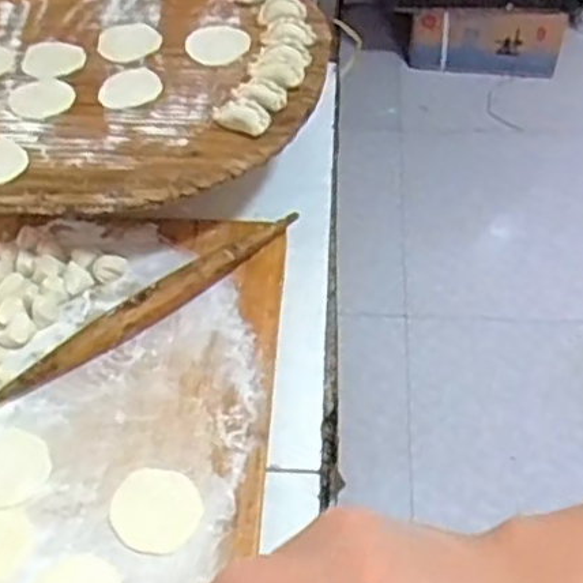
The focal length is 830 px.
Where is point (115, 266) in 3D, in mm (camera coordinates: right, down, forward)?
(-176, -25, 827)

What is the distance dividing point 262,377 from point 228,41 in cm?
41.6

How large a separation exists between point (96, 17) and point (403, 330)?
0.949 m

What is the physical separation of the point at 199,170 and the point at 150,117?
103mm

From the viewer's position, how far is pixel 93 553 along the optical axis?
64.0cm

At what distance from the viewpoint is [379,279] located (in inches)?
70.72

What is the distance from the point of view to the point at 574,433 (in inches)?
60.16

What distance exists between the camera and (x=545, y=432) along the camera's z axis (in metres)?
1.539

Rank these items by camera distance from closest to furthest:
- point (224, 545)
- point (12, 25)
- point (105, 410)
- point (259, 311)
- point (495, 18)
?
point (224, 545), point (105, 410), point (259, 311), point (12, 25), point (495, 18)

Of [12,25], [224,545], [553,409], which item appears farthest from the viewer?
[553,409]

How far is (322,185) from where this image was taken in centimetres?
95.3

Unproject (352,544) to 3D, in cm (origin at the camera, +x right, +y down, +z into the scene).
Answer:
(2.0, 8.3, 27.3)

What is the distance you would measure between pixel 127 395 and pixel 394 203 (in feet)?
4.397

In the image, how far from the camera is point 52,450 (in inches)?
27.68

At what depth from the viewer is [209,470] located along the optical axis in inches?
26.97

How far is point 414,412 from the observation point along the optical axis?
157.3cm

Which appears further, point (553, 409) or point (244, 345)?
point (553, 409)

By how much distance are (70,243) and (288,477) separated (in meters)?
0.347

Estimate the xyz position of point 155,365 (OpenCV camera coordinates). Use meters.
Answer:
(-0.124, 0.068, 0.760)

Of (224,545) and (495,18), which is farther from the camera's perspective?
(495,18)

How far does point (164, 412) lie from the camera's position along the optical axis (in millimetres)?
728

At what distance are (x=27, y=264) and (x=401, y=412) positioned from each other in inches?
36.31

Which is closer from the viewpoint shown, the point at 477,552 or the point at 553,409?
the point at 477,552
